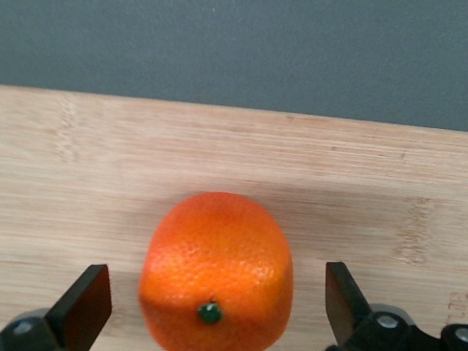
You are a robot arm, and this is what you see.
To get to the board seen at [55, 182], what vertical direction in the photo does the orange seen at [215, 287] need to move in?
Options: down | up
up
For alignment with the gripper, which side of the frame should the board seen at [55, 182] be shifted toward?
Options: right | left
right
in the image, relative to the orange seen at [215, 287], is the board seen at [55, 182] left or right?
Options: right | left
left
